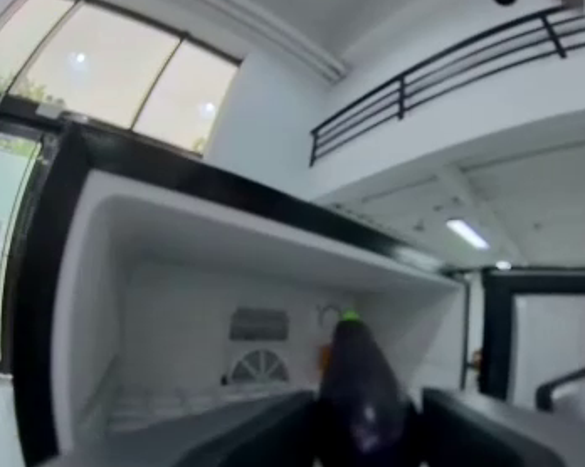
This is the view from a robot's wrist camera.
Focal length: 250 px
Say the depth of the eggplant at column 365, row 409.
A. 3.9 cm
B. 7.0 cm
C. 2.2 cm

B

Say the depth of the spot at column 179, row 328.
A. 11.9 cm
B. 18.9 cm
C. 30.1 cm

C

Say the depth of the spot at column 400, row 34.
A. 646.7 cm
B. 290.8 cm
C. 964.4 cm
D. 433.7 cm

B

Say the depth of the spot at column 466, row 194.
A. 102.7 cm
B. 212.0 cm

B

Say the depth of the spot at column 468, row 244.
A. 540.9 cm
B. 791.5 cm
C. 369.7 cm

C

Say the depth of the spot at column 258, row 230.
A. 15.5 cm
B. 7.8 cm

A

